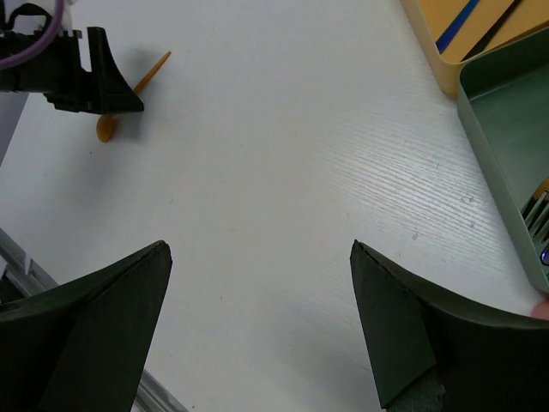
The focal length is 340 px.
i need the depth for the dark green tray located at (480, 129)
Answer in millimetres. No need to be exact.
Close to 243 millimetres.
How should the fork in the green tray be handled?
By the handle, avoiding the tines
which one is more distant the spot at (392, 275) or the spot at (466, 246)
The farther one is the spot at (466, 246).
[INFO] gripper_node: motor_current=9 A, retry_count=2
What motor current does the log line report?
9 A
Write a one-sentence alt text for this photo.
A wrist-camera view of a white table with an orange utensil by another black gripper and two trays holding utensils on the right.
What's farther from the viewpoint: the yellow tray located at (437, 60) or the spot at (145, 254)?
I'd go with the yellow tray located at (437, 60).
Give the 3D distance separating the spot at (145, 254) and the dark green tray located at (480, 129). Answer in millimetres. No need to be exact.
243 millimetres
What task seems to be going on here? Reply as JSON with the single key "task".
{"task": "sorting utensils into trays"}
